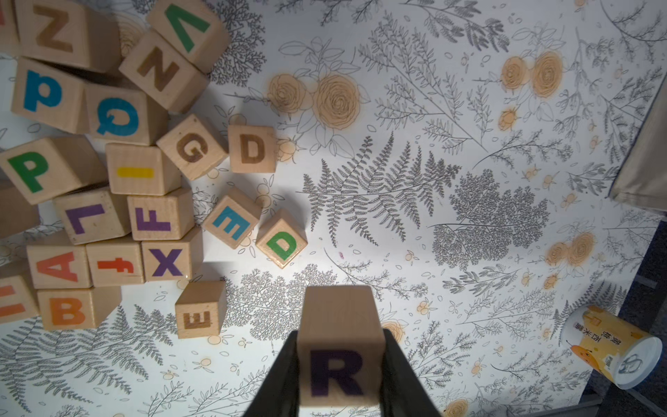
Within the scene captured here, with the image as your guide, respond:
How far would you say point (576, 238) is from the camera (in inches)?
11.89

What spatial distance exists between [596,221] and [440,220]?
23.5cm

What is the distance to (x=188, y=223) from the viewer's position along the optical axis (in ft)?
0.582

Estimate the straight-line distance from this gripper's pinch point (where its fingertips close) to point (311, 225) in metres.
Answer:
0.126

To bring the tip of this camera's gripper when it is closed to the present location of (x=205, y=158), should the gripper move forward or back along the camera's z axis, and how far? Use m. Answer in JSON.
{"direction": "forward", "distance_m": 0.059}

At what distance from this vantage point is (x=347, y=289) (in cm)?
9.5

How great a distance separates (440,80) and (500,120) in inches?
3.10

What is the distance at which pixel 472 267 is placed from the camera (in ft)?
0.893

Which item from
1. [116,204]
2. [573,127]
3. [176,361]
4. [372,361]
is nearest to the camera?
[372,361]

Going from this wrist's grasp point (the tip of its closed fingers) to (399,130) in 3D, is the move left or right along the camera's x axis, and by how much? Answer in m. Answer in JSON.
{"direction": "right", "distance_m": 0.057}

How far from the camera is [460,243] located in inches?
10.23

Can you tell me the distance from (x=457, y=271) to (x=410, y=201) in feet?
0.347

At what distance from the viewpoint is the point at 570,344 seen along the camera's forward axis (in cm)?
33.5

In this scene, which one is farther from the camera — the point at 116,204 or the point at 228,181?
the point at 228,181

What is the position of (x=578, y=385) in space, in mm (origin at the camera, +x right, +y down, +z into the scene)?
(408, 282, 393)

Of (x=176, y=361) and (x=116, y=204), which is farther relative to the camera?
(x=176, y=361)

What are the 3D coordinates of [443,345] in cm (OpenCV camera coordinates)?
(13.4, 16.2, 29.3)

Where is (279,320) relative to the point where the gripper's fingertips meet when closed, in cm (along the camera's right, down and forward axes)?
(-5.6, 5.4, 13.6)

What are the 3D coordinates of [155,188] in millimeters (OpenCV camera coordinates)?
(-117, -11, 152)

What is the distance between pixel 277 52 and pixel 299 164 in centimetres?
7.9

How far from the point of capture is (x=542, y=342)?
339 mm

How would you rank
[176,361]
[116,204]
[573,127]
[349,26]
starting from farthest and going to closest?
[573,127], [176,361], [349,26], [116,204]

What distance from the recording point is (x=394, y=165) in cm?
21.9

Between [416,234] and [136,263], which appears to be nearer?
[136,263]

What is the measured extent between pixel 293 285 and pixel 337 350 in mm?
160

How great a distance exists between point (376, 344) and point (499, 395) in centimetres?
42.0

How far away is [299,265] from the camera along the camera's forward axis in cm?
22.2
